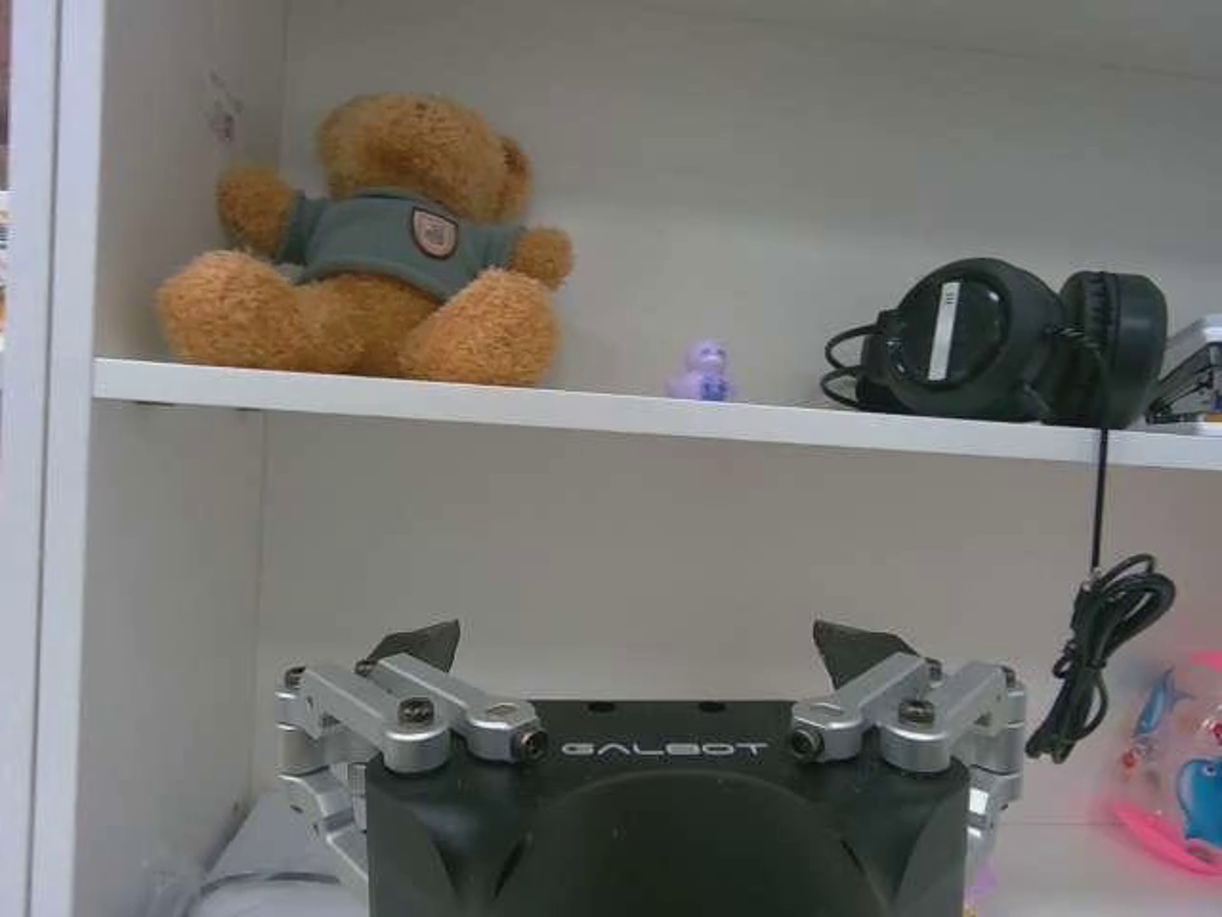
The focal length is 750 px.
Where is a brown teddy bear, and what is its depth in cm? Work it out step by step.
Pixel: (417, 285)
Endpoints: (223, 224), (570, 247)
Apparent span = √((570 - 223)² + (247 - 224)²) = 348 px
True span ≈ 22.1 cm
Depth = focal length · true span / apparent span = 750 · 22.1 / 348 = 47.6 cm
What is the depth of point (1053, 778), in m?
0.66
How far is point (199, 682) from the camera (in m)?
0.48
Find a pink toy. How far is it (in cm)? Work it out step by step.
Pixel: (1169, 768)
Endpoints: (1166, 671), (1166, 858)
Apparent span = 858 - 671 = 187 px
True span ≈ 15.0 cm
Depth = focal length · true span / apparent span = 750 · 15.0 / 187 = 60.2 cm
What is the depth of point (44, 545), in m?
0.34
